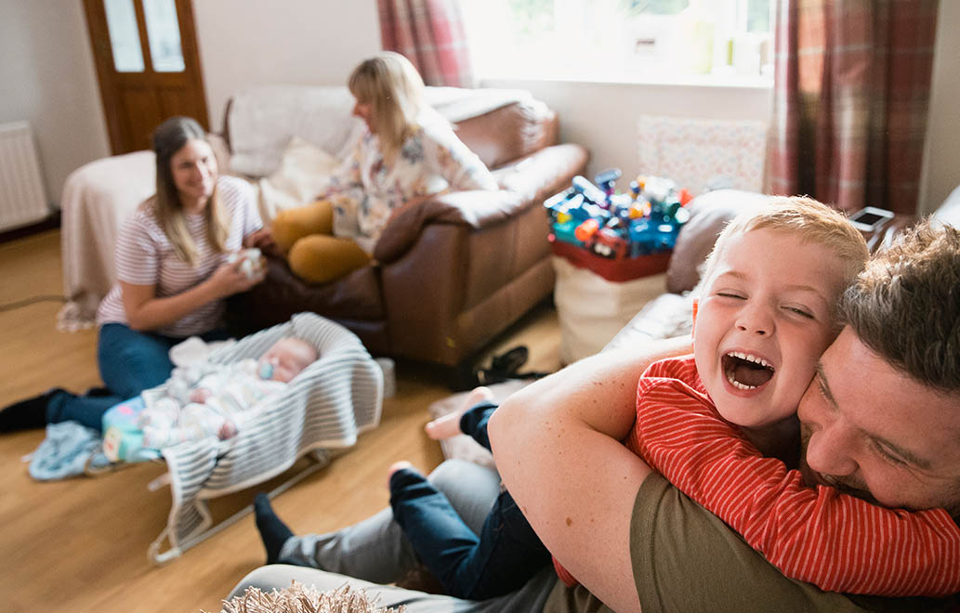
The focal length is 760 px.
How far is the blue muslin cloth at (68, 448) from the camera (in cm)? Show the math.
Edges: (24, 459), (102, 443)
Physical size ≈ 24.6 cm
Size in pixels = √((102 − 24)² + (459 − 443)²) = 80 px
Distance = focal length × physical size / size in pixels = 760 × 24.6 / 80 = 233.7 cm
